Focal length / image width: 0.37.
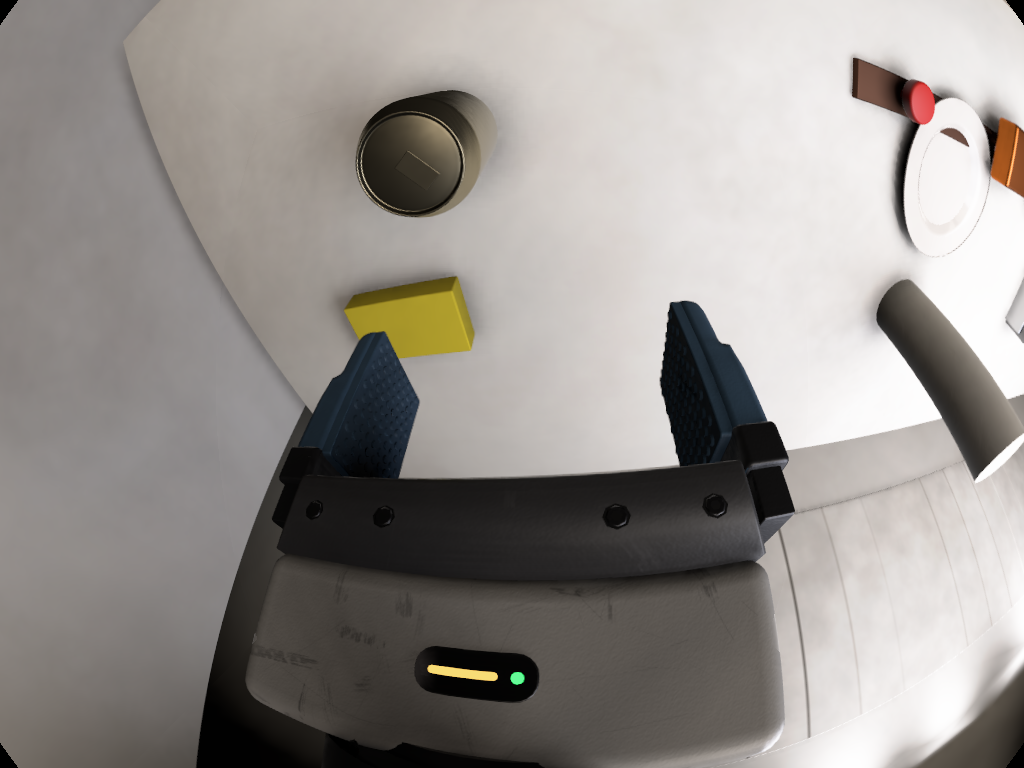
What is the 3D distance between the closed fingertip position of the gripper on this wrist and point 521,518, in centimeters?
7.6

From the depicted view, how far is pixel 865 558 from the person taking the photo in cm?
57.6

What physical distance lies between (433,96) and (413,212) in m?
0.075

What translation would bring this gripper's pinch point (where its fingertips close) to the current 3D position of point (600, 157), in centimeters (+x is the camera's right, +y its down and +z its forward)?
(7.1, -18.8, 15.1)

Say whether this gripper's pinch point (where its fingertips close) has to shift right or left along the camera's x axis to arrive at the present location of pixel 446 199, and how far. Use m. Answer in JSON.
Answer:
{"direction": "left", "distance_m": 0.044}

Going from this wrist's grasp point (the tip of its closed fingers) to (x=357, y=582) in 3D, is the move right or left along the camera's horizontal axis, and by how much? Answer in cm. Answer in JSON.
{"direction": "left", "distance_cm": 3.3}

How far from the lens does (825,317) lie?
36.8 centimetres

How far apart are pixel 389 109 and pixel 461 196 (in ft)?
0.231

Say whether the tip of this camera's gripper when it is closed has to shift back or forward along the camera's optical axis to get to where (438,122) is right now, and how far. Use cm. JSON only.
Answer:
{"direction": "forward", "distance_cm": 3.7}

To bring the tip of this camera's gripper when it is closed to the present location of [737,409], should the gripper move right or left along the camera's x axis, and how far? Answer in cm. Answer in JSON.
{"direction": "right", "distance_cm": 4.6}

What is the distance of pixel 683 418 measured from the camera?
0.105m

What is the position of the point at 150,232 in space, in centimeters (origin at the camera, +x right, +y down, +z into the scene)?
(-47.9, -20.1, 30.5)

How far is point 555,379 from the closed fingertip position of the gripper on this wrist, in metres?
0.357

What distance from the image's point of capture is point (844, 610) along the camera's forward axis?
51.8 centimetres

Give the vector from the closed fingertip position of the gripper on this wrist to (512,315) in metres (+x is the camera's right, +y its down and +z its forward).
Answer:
(-0.005, -0.067, 0.285)

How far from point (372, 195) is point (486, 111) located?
0.117m

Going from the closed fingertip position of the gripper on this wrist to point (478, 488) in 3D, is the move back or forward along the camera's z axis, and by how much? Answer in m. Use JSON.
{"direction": "back", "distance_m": 0.063}

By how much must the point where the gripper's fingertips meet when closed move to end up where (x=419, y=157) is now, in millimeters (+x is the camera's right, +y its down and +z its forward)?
(-58, -119, 52)

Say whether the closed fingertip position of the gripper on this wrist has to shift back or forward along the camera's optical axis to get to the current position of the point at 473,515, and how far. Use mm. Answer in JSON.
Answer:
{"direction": "back", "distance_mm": 66}

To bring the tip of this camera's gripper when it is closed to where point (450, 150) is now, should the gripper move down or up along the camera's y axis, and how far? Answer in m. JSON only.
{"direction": "up", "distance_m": 0.120}
